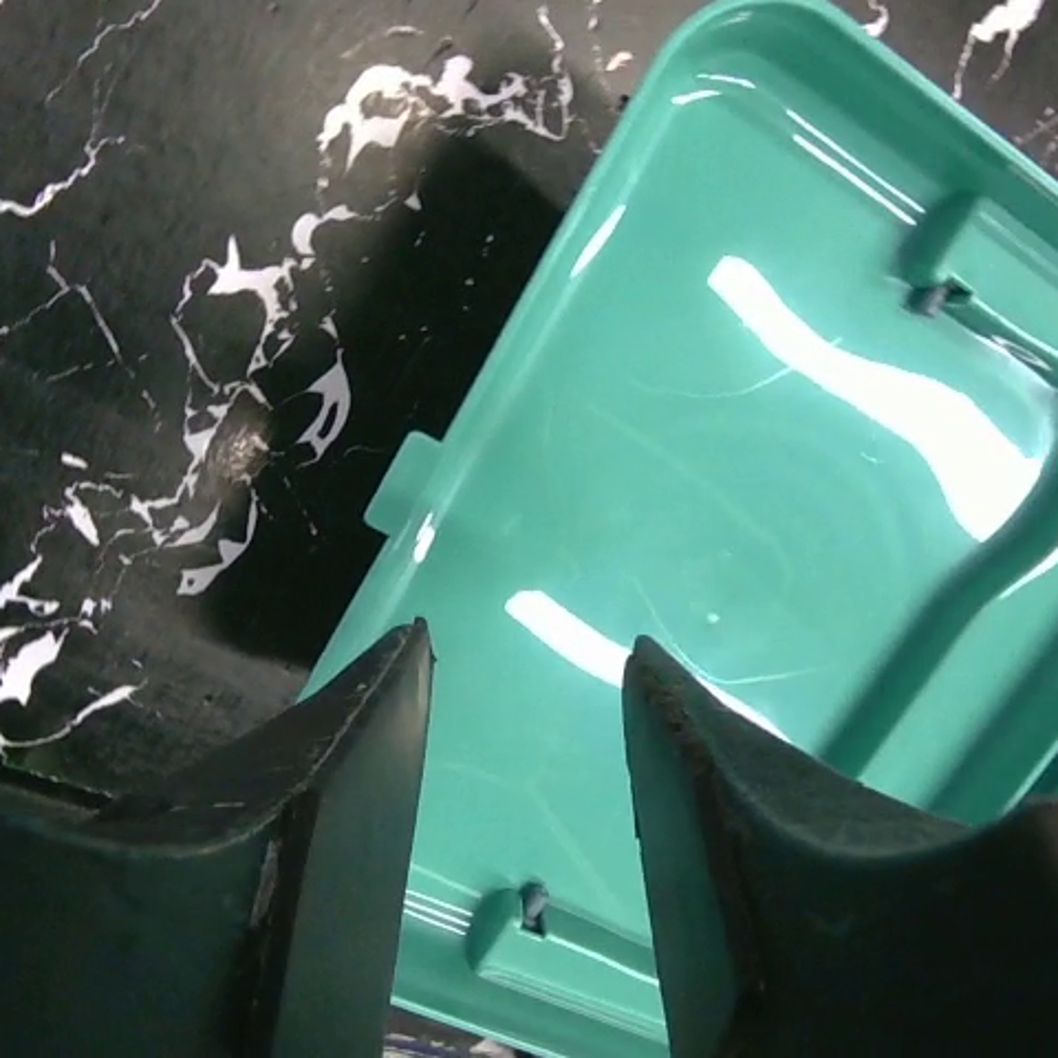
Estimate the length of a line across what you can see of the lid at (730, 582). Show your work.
Actual size: about 21.5 cm
Edges: (405, 1003), (1044, 177)
Size in pixels = sqrt((1044 - 405)^2 + (1003 - 177)^2) = 1044 px
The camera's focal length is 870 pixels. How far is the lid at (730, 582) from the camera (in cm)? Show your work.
Distance = focal length * actual size / size in pixels = 870 * 21.5 / 1044 = 17.9 cm
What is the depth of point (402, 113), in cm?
21.0
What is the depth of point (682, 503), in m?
0.187
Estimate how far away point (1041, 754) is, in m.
0.196
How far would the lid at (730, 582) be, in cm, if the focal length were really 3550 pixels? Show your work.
Distance = focal length * actual size / size in pixels = 3550 * 21.5 / 1044 = 73.1 cm
